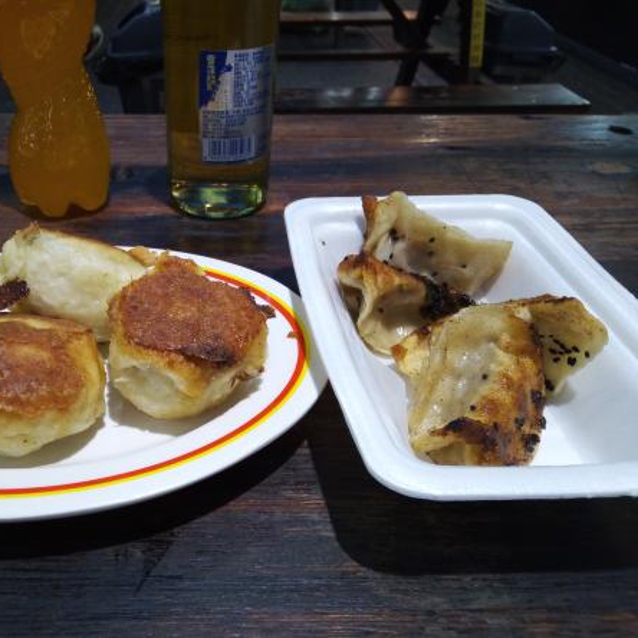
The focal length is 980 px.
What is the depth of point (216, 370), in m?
0.363
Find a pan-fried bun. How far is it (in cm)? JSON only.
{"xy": [16, 380], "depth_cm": 34.9}
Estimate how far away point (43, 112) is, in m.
0.555
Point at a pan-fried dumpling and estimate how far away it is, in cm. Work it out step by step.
Position in the image: (474, 387)
Edges: (474, 306), (476, 464)
Size in the image = √((476 - 474)² + (464 - 306)²) = 158 px
Physical size ≈ 6.0 cm
Depth = focal length × physical size / size in the image = 980 × 6.0 / 158 = 37.2 cm
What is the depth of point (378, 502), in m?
0.348
